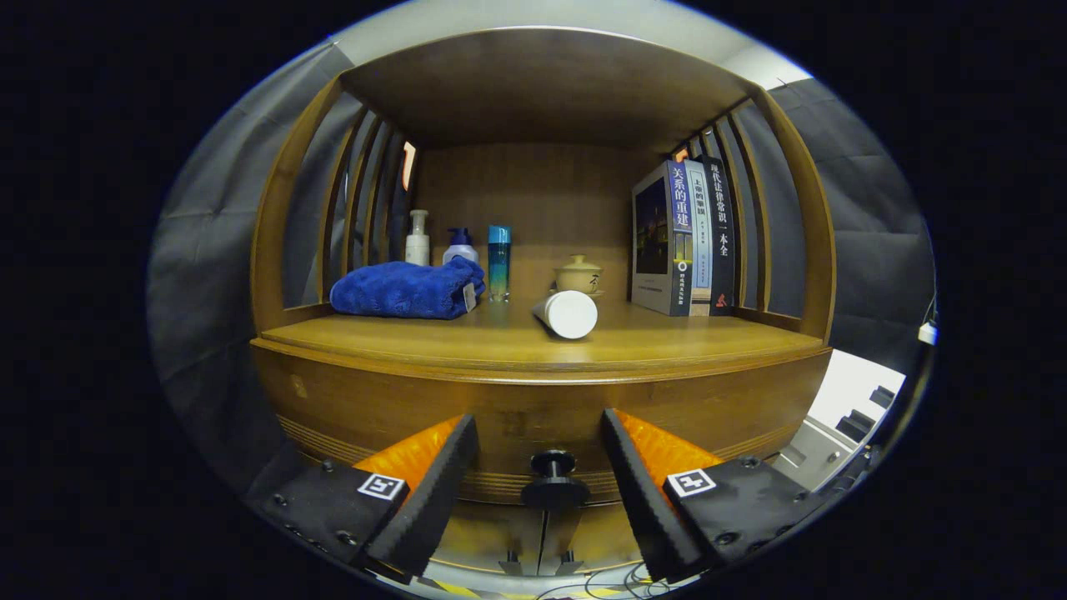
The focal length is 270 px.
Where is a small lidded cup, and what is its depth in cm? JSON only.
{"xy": [577, 273], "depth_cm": 42.5}
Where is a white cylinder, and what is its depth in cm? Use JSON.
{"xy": [566, 312], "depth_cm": 20.5}
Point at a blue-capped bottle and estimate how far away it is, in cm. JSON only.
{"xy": [460, 244], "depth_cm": 46.3}
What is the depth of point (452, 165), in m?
0.48
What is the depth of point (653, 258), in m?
0.38
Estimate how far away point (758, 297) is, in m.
0.27
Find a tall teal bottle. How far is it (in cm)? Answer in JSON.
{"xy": [498, 260], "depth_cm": 47.1}
